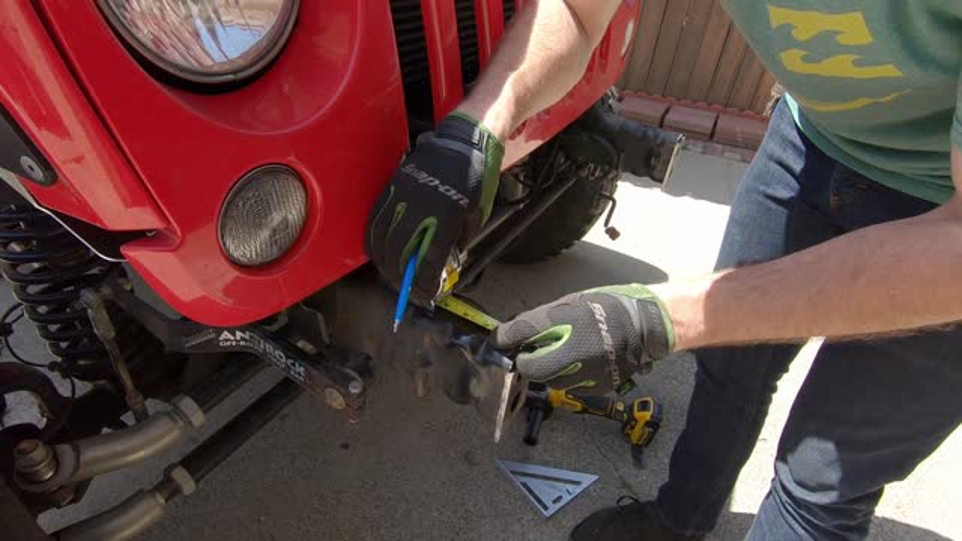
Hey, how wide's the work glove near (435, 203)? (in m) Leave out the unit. 0.12
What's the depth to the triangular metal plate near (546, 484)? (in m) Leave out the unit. 1.40
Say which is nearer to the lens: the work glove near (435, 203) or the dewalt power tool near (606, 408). work glove
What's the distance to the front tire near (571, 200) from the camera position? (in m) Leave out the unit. 1.69
